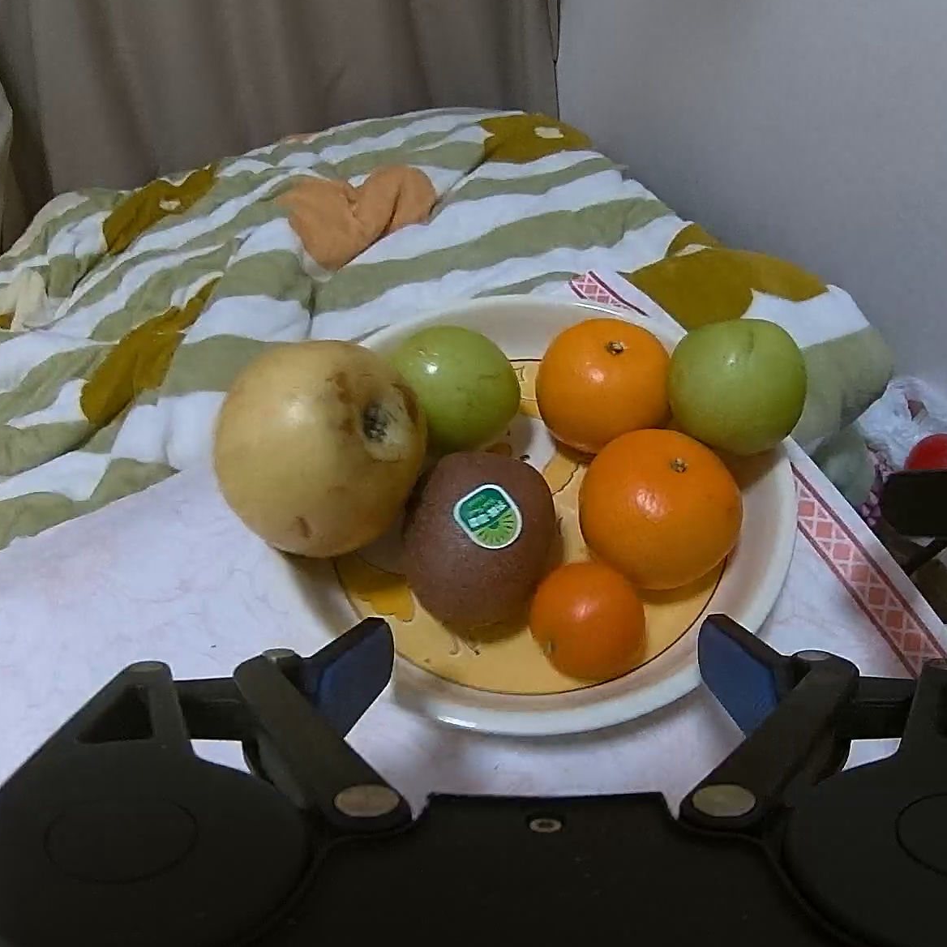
**If the arm must approach the kiwi from the side without crossing over the yellow pear in the image, should it come from the left or right?
1) left
2) right**
2

**Is the left half of the image free of the yellow pear?
1) no
2) yes**
1

**Hooking the cream plate at (775, 525) and towing it rightward across the picture would take it which way, away from the centre or toward the centre?
1) away from the centre
2) toward the centre**
1

